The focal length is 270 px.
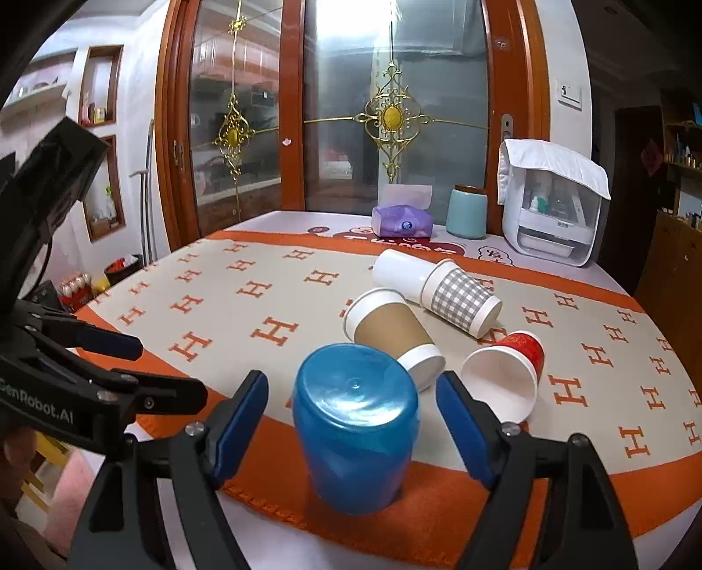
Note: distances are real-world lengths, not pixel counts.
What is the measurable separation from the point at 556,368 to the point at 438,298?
0.560 feet

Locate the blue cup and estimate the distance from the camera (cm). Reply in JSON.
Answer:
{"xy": [356, 428], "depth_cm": 9.4}

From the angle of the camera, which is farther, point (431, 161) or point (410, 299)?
point (431, 161)

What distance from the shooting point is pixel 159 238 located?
1218 mm

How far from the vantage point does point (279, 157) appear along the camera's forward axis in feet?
2.69

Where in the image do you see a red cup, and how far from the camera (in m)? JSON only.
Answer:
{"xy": [509, 373], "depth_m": 0.178}

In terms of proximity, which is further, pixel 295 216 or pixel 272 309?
pixel 295 216

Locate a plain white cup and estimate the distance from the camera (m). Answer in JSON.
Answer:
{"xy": [402, 274], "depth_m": 0.343}

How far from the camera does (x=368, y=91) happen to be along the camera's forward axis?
0.65m

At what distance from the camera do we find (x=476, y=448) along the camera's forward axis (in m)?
0.08

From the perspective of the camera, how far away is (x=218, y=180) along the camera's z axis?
104.1cm

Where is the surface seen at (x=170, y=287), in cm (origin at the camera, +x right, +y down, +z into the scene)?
(-32.7, -2.5, 40.4)

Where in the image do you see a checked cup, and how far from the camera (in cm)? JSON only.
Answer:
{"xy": [461, 303], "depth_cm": 28.1}

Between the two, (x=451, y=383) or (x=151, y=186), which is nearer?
(x=451, y=383)

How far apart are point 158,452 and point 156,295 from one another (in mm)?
424

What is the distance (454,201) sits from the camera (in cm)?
62.7

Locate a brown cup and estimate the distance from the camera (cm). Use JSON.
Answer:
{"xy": [393, 336], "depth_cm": 21.5}

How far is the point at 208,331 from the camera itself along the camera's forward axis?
30.1 centimetres

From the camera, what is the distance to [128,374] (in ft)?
0.26

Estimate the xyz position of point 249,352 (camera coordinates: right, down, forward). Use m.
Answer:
(-0.110, 0.055, 0.273)

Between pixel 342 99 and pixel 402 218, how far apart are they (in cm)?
48.2

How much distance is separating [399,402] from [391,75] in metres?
0.89

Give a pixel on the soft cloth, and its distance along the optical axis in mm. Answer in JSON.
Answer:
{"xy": [263, 307], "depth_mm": 351}
